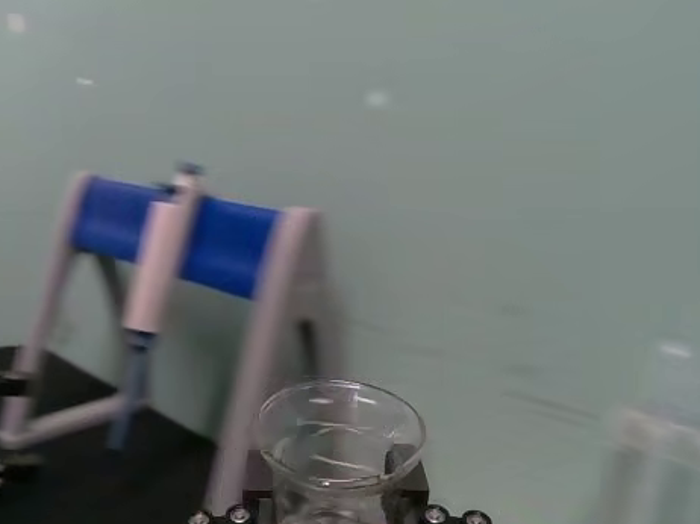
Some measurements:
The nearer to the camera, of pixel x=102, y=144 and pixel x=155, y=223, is pixel x=155, y=223.
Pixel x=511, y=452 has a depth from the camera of 43.7 centimeters.
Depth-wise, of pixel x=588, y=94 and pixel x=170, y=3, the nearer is pixel x=588, y=94.
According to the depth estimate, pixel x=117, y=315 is 63.5 centimeters from the camera.
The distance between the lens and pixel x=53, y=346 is 80.0 centimeters.
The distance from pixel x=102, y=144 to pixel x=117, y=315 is 21.3 centimeters.
